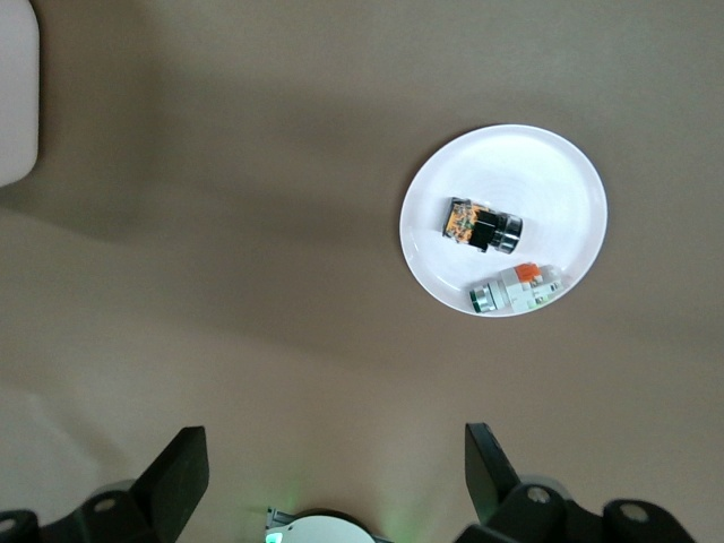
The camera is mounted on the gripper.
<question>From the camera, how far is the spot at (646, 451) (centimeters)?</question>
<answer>50.3cm</answer>
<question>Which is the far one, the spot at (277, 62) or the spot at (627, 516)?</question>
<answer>the spot at (277, 62)</answer>
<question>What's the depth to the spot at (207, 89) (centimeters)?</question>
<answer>40.2cm</answer>
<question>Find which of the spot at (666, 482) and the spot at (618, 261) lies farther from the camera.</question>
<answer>the spot at (666, 482)</answer>
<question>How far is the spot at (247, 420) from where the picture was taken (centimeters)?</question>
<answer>56.2cm</answer>
